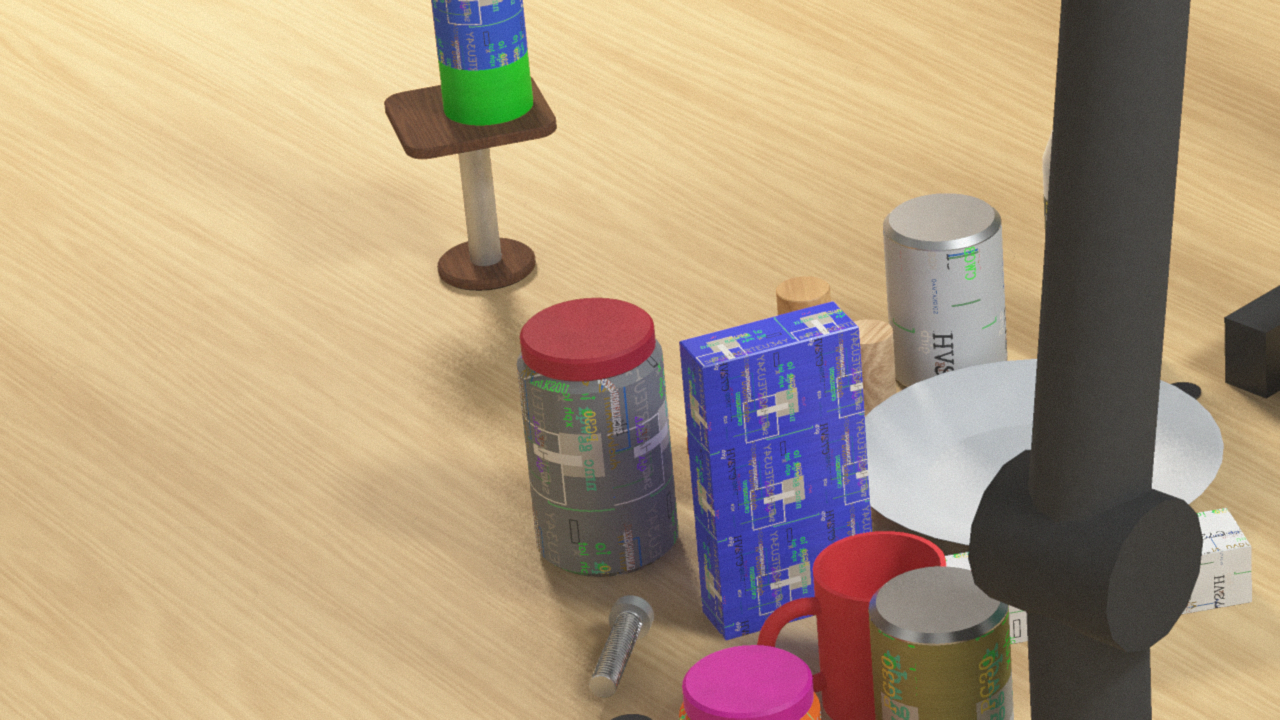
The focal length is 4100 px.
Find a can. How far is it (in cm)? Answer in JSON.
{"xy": [944, 285], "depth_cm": 254.1}
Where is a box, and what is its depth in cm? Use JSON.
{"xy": [773, 458], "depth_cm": 231.3}
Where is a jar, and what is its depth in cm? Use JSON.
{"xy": [597, 437], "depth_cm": 237.6}
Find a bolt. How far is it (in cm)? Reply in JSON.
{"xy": [620, 643], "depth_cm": 232.7}
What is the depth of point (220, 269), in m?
2.82
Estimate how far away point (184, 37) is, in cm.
317.5
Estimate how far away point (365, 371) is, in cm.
267.6
